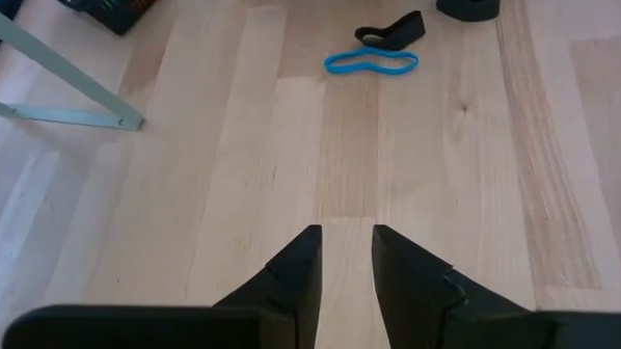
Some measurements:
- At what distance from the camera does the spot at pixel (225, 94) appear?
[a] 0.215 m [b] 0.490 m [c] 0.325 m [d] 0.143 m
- [c] 0.325 m
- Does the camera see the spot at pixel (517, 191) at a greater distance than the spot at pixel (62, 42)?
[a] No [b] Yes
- [a] No
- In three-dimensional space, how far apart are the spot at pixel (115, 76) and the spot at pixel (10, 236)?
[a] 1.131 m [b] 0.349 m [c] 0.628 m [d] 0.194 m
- [d] 0.194 m
